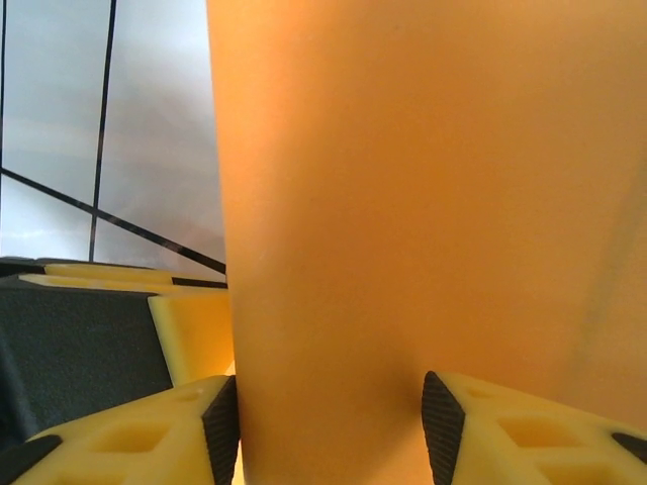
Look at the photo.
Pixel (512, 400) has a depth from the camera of 75 mm.
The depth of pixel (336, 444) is 86 mm.
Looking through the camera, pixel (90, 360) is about 92 mm away.
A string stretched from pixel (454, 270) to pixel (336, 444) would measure 48 mm.
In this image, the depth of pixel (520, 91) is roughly 89 mm.
